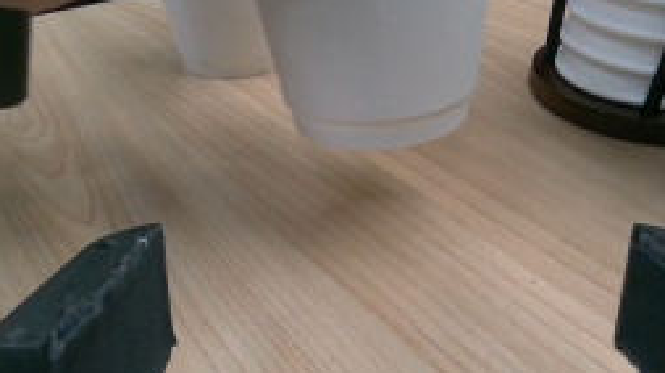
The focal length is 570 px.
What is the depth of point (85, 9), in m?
0.407
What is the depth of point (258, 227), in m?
0.209
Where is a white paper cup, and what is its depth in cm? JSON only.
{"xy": [374, 19], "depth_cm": 15.2}
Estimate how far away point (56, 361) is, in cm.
6.1
